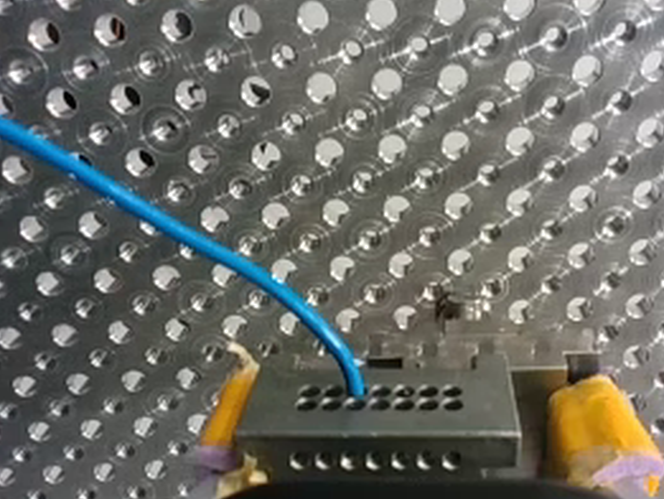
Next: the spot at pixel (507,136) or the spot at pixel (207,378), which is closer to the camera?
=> The spot at pixel (507,136)
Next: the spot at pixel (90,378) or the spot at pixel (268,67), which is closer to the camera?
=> The spot at pixel (268,67)
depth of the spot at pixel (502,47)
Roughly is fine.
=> 9 inches
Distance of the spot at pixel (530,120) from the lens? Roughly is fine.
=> 9 inches
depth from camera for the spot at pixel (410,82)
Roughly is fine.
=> 9 inches
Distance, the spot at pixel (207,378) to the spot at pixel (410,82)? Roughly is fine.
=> 5 inches
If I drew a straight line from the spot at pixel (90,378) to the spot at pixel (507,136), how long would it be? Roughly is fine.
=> 7 inches
